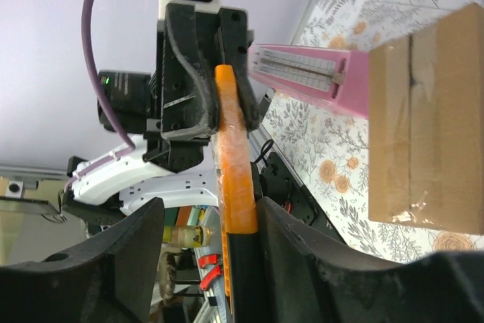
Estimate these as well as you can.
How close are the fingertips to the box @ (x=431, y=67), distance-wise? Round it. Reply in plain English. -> The separation between the fingertips and the box @ (x=431, y=67) measures 23cm.
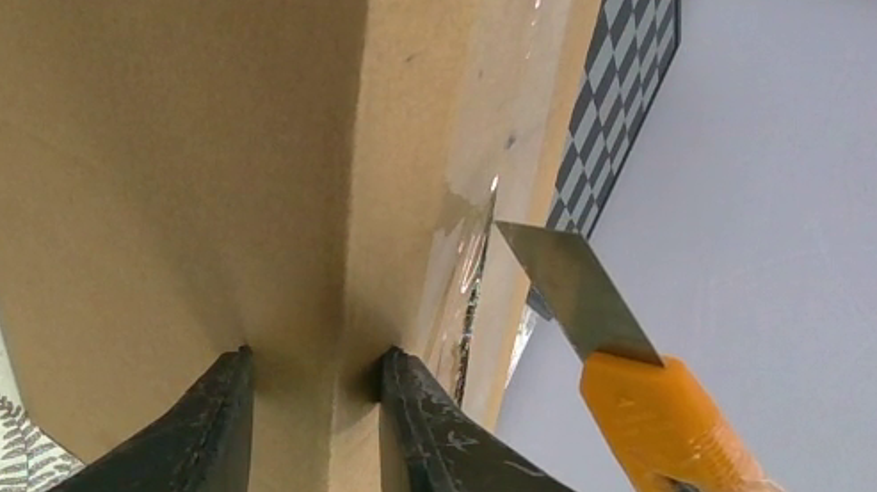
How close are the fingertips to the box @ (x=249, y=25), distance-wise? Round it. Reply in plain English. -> The separation between the fingertips and the box @ (x=249, y=25) measures 7cm.
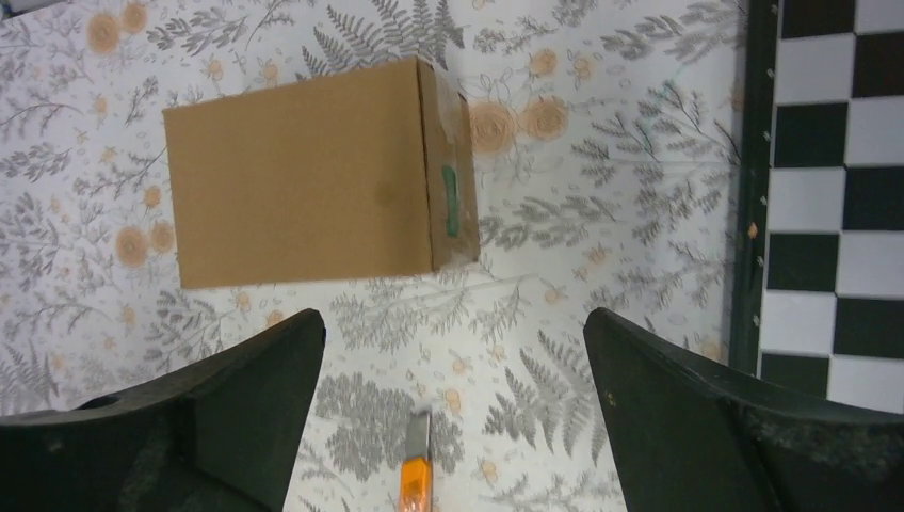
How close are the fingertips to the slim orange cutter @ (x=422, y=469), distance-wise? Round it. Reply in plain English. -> The separation between the fingertips and the slim orange cutter @ (x=422, y=469) measures 24cm.
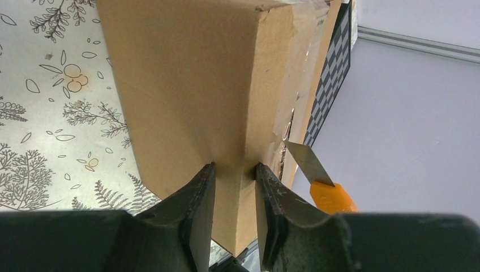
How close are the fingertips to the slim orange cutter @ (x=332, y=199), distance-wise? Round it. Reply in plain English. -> The separation between the fingertips and the slim orange cutter @ (x=332, y=199) measures 6cm.
